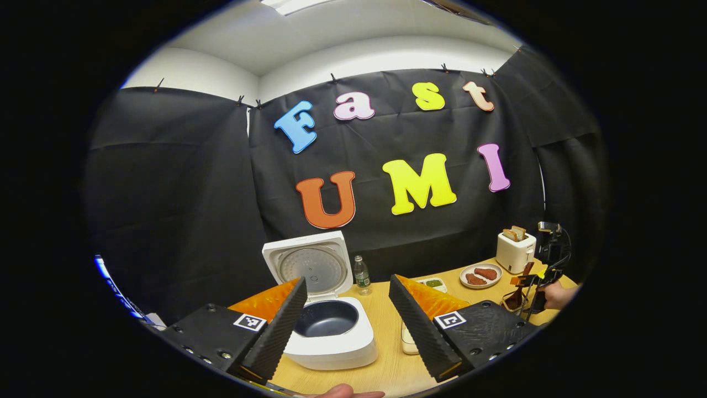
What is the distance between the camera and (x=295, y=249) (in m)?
0.423

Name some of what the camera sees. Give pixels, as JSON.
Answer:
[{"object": "white rice cooker", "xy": [331, 342]}]

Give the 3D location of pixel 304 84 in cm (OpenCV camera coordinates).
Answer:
(-36.1, -97.5, 100.0)

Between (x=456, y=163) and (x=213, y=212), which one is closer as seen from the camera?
(x=213, y=212)

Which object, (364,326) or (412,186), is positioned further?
(412,186)

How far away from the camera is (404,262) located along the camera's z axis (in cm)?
78.7

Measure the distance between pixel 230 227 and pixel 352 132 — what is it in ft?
2.675

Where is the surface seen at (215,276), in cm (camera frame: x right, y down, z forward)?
(-63.0, 38.9, 55.1)

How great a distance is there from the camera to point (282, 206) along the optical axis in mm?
889

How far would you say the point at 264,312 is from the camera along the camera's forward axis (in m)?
0.077

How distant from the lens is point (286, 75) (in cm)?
106.7

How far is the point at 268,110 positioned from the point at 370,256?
3.771 feet

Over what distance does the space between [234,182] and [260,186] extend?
6.33 inches

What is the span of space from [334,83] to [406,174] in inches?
30.80

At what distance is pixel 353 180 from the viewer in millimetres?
846

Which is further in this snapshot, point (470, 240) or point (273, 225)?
point (273, 225)

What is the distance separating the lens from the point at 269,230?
0.902m

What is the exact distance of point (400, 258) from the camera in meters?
0.790
